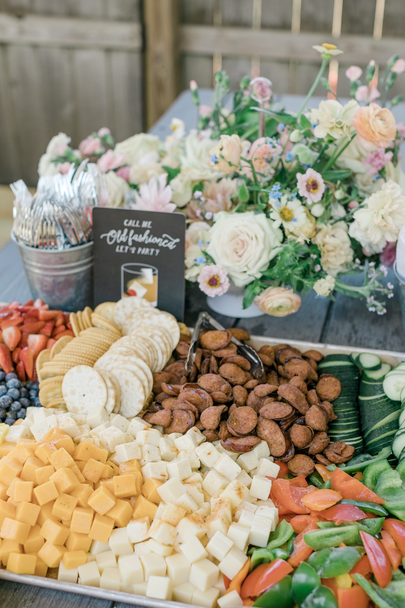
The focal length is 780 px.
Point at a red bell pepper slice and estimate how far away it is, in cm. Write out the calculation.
Location: (377, 559)
Edges: (362, 530), (388, 584)
Size in the image = sqrt((388 - 362)^2 + (584 - 530)^2) = 60 px
Real size ≈ 5.5 cm
Depth = focal length * real size / size in the image = 780 * 5.5 / 60 = 71.5 cm
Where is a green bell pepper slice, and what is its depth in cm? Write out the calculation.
Location: (335, 560)
Edges: (309, 565), (365, 552)
Size in the image = sqrt((365 - 309)^2 + (565 - 552)^2) = 57 px
Real size ≈ 5.1 cm
Depth = focal length * real size / size in the image = 780 * 5.1 / 57 = 69.8 cm
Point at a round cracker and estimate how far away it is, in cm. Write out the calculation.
Location: (84, 390)
Edges: (78, 365), (88, 413)
Size in the image = sqrt((88 - 78)^2 + (413 - 365)^2) = 49 px
Real size ≈ 5.4 cm
Depth = focal length * real size / size in the image = 780 * 5.4 / 49 = 86.0 cm
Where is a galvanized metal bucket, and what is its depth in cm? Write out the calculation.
Location: (59, 275)
Edges: (11, 238), (92, 293)
Size in the image = sqrt((92 - 11)^2 + (293 - 238)^2) = 98 px
Real size ≈ 12.6 cm
Depth = focal length * real size / size in the image = 780 * 12.6 / 98 = 100.3 cm
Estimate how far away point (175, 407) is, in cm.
86.9
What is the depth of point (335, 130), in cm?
93.2
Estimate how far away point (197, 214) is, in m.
1.014
